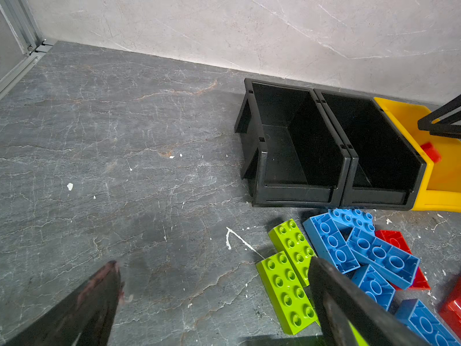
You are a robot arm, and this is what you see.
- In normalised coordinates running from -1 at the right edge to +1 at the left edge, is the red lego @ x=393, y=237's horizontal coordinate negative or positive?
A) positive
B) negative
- B
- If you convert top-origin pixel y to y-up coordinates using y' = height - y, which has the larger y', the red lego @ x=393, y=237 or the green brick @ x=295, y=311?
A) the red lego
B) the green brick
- A
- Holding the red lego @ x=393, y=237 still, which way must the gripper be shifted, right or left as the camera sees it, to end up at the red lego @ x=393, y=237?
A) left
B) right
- B
